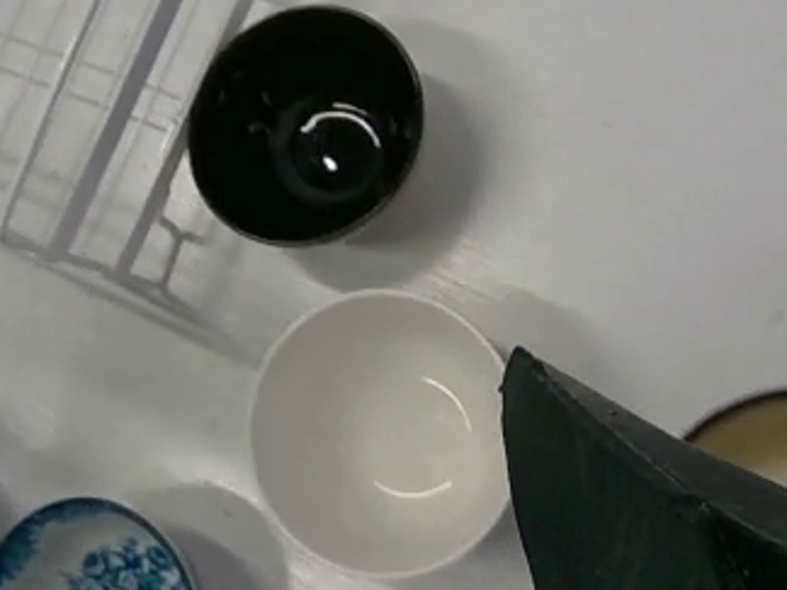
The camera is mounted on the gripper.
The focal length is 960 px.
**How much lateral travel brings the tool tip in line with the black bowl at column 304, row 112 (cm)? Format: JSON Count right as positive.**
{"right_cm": 2.6}

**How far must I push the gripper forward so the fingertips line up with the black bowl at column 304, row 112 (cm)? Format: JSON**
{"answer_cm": 28.0}

